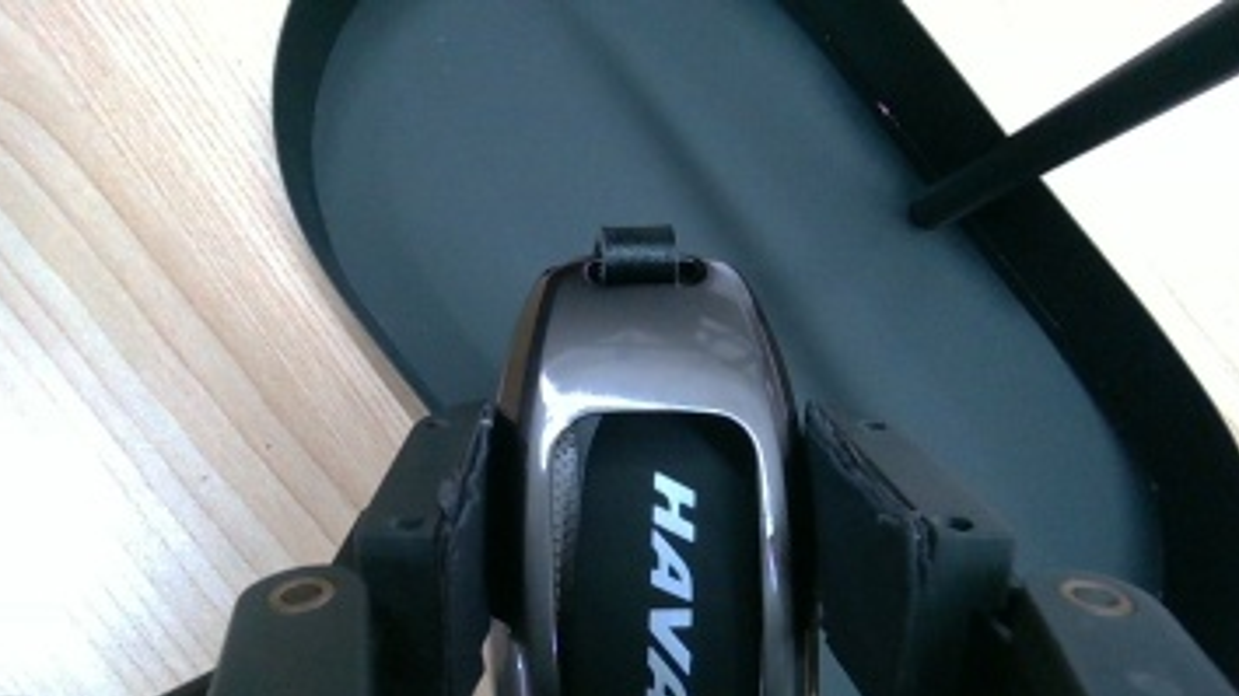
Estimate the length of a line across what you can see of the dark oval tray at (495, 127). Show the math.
True size ≈ 24.8 cm
Opposite edges: (278, 69), (1203, 393)
Size in the image = √((1203 − 278)² + (393 − 69)²) = 980 px
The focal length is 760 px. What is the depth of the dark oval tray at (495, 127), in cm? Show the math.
Distance = focal length × true size / size in the image = 760 × 24.8 / 980 = 19.2 cm
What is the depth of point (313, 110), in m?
0.205
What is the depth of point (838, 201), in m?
0.215
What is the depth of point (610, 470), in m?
0.081
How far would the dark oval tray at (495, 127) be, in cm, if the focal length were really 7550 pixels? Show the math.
Distance = focal length × true size / size in the image = 7550 × 24.8 / 980 = 191.1 cm
